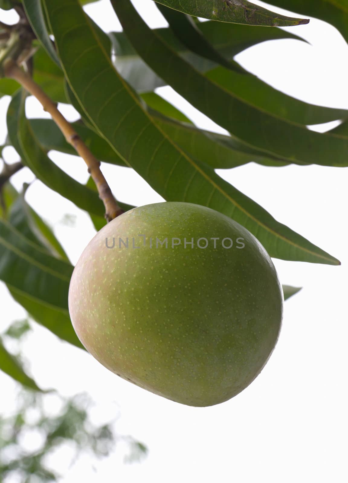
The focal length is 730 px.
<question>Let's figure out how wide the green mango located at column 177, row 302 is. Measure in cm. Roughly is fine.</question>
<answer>~8 cm</answer>
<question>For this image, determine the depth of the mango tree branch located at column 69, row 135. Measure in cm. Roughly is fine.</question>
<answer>~32 cm</answer>
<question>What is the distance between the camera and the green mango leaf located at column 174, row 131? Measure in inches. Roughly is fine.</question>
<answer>~16 in</answer>
